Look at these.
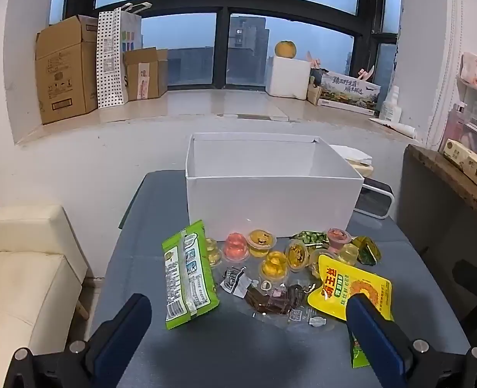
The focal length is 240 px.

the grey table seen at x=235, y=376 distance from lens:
20.0 centimeters
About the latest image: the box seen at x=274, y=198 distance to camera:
35.0 centimeters
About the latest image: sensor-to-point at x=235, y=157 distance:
52.3 centimeters
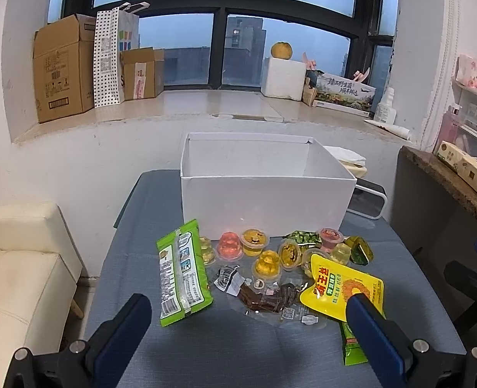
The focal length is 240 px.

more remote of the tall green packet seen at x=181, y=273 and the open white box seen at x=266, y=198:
the open white box
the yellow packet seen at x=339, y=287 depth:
27.5 centimeters
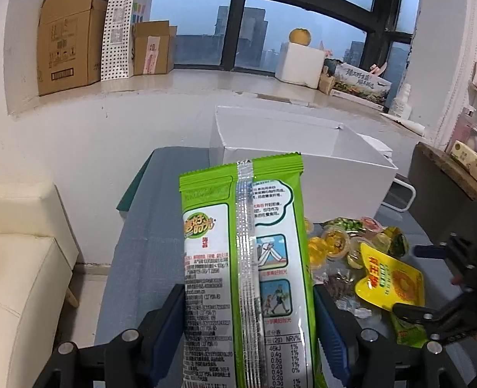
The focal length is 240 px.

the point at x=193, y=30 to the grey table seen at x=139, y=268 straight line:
105.8 centimeters
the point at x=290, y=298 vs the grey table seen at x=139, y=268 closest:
the point at x=290, y=298
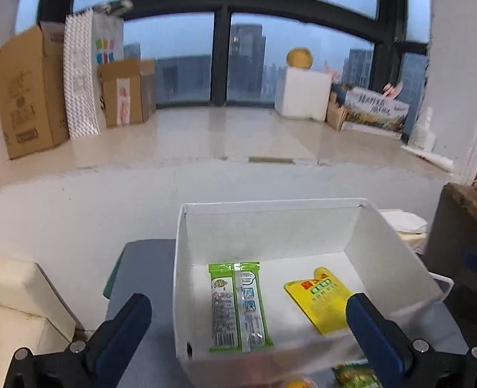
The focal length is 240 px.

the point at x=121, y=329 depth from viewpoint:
7.2 centimeters
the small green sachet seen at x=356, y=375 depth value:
18.5 centimeters
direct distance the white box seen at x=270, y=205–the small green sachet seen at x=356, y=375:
24.9 centimeters
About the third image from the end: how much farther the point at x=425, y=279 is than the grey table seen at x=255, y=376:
12.4 centimeters
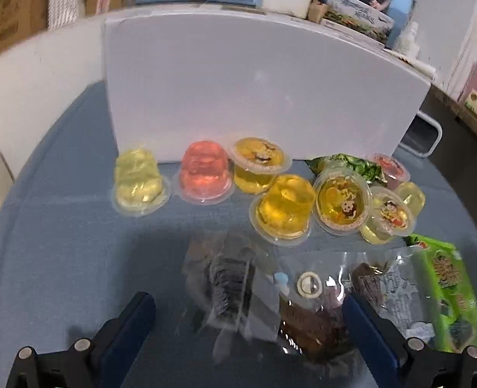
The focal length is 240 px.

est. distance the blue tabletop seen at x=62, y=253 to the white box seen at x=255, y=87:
17.1 centimeters
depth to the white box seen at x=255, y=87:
15.5 centimeters
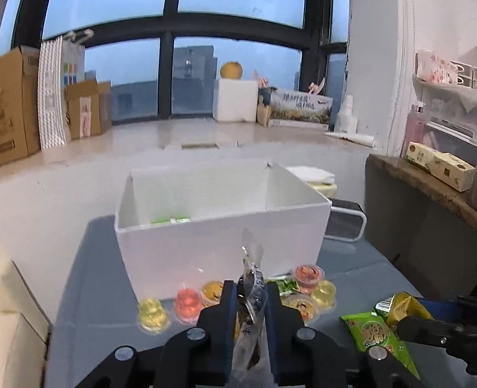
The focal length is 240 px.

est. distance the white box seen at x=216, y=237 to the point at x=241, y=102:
76.0 centimeters
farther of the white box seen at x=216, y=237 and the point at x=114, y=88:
the point at x=114, y=88
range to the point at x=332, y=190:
49.6 centimeters
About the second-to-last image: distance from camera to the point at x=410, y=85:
16.2 centimeters
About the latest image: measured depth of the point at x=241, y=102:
90.4 centimeters
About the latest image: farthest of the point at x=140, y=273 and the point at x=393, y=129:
the point at x=393, y=129
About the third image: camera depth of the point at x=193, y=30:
88.9 centimeters
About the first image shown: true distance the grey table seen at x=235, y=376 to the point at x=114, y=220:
69.0 centimeters
